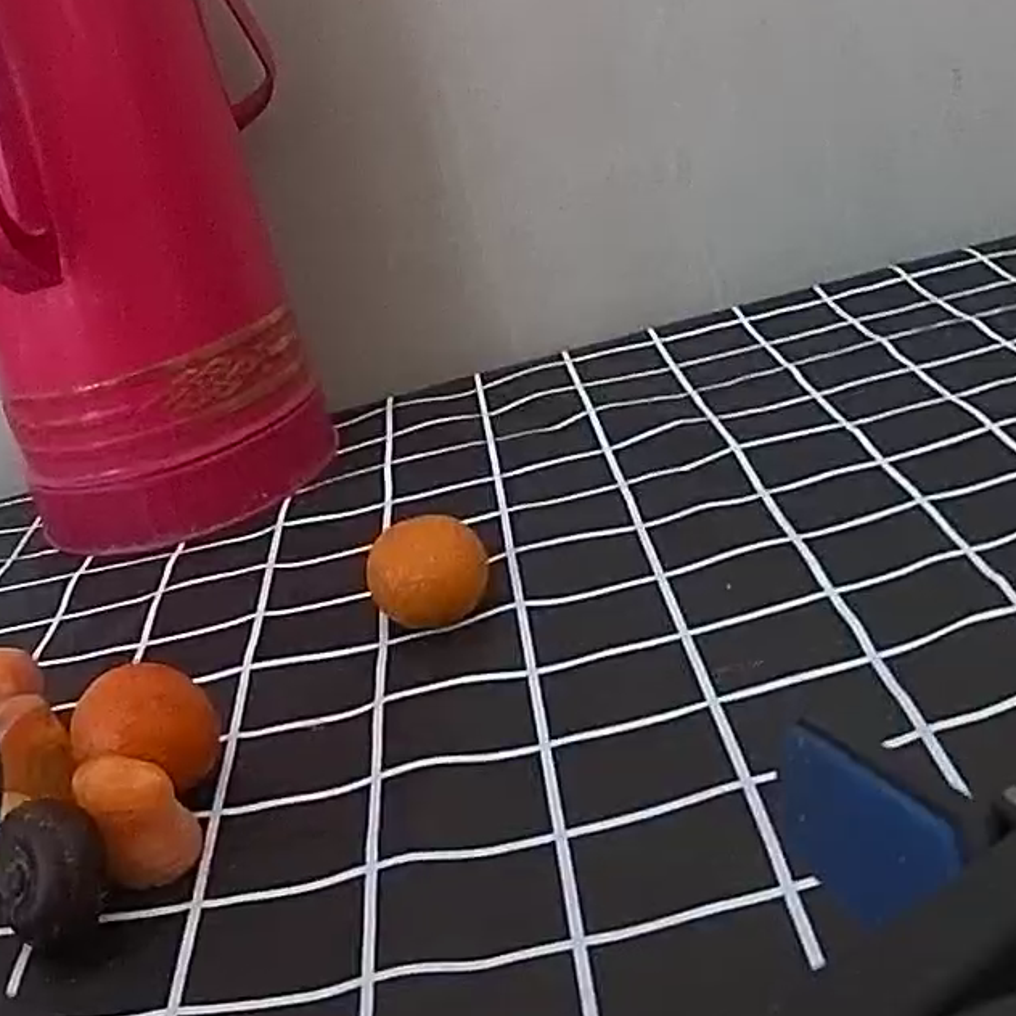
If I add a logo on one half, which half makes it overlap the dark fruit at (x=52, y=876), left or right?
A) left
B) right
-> A
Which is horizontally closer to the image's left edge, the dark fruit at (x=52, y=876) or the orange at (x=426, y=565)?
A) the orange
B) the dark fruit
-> B
